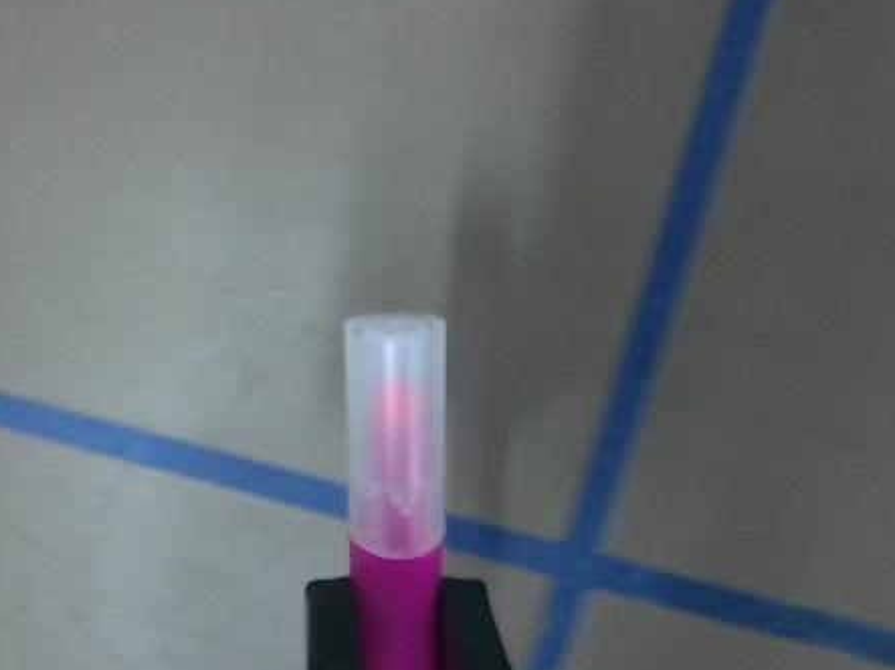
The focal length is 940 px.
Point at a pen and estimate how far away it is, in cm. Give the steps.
Pixel: (390, 350)
Opposite edges: (350, 548), (441, 548)
Size in the image = 441 - 350 = 91 px
Physical size: about 1.5 cm
Depth = focal length * physical size / size in the image = 940 * 1.5 / 91 = 15.5 cm
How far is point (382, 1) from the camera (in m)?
0.246
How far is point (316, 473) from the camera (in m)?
0.266
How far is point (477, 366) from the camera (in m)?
0.256
